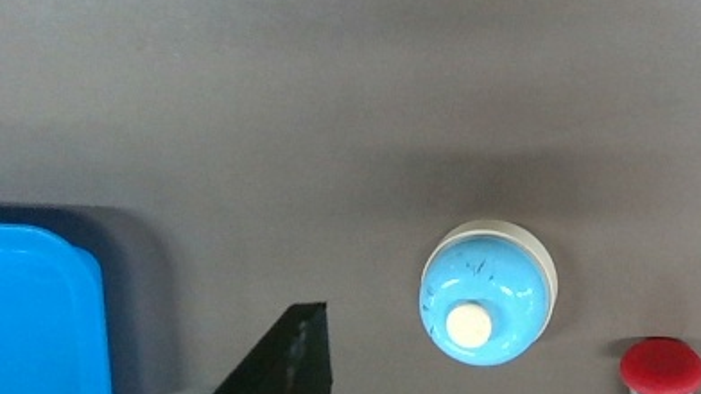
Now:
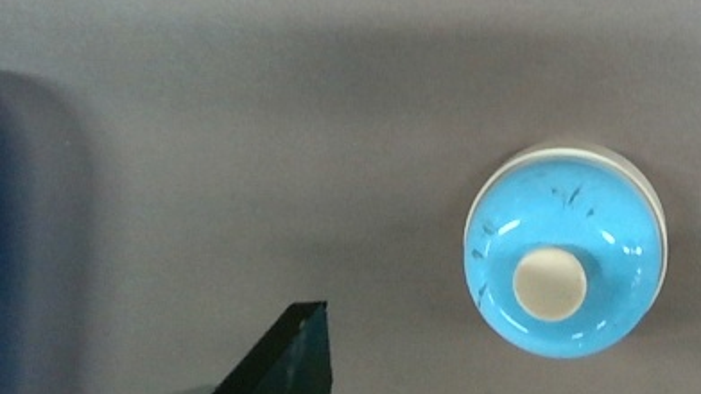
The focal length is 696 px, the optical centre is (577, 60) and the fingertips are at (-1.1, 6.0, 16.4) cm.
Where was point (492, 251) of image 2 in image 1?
[434, 306]
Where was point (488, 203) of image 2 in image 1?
[430, 274]
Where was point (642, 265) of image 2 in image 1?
[531, 303]
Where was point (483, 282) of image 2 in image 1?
[431, 324]
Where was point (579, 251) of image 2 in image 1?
[487, 301]
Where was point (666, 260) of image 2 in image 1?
[555, 292]
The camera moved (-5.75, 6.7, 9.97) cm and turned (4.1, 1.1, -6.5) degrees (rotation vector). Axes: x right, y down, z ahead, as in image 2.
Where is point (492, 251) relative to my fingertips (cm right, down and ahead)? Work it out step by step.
Same point in image 1: (434, 306)
Lens distortion: small
Corrected for the turn = (434, 306) rotated by (-4.1, -1.1, 6.5) degrees = (385, 345)
Disparity in x = 385 - 492 = -107 px
Pixels from centre = 385 - 577 = -192 px
Depth = (focal length * move right - pixels from centre * move ahead) / disparity = (696 * (-5.75) - (-192) * 9.97) / (-107) = (-4002 - (-1914.24)) / (-107) = -2087.76 / (-107) = 19.5 cm
Right of the camera = (x - centre x) * depth / focal length = (492 - 577) * 19.5 / 696 = -2.4 cm
Down from the camera = (y - centre y) * depth / focal length = (251 - 60) * 19.5 / 696 = 5.4 cm
Offset = (right, down, depth) - fingertips = (-2.4, 5.4, 19.5) - (-1.1, 6.0, 16.4) = (-1.3, -0.6, 3.1) cm
Is that point where the fingertips would close? no
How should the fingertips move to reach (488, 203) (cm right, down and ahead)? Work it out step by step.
Same point in image 1: (430, 274)
Lens distortion: small
Corrected for the turn = (430, 274) rotated by (-4.1, -1.1, 6.5) degrees = (385, 311)
Disparity in y = 311 - 203 = 108 px
Pixels from centre = 311 - 60 = 251 px
Depth = (focal length * move down - pixels from centre * move ahead) / disparity = (696 * 6.7 - 251 * 9.97) / 108 = (4663.2 - 2502.47) / 108 = 2160.73 / 108 = 20.0 cm
Right of the camera = (x - centre x) * depth / focal length = (488 - 577) * 20.0 / 696 = -2.6 cm
Down from the camera = (y - centre y) * depth / focal length = (203 - 60) * 20.0 / 696 = 4.1 cm
Offset = (right, down, depth) - fingertips = (-2.6, 4.1, 20.0) - (-1.1, 6.0, 16.4) = (-1.5, -1.9, 3.6) cm
Is that point where the fingertips would close? no
